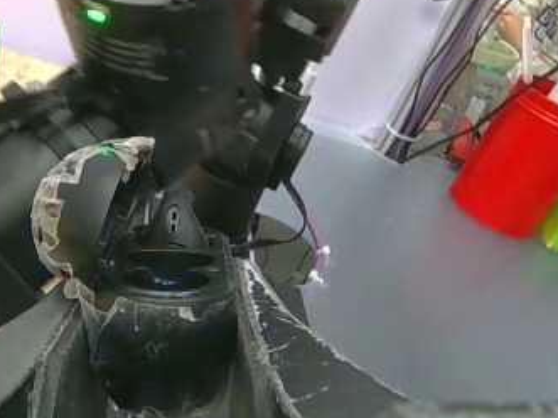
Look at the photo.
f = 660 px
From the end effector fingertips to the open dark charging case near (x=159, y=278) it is 35 millimetres.
